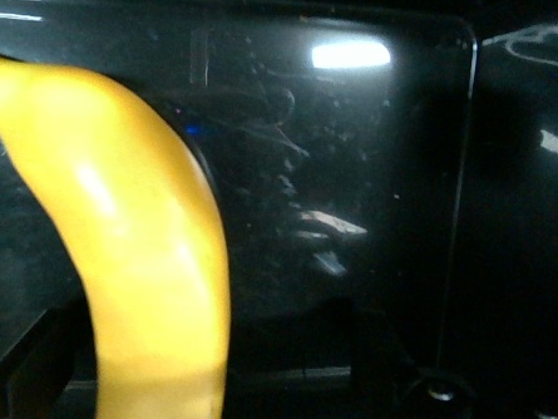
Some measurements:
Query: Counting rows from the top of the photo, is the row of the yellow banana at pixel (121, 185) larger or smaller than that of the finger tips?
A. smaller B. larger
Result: A
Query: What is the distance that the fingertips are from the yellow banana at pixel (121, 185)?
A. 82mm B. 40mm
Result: A
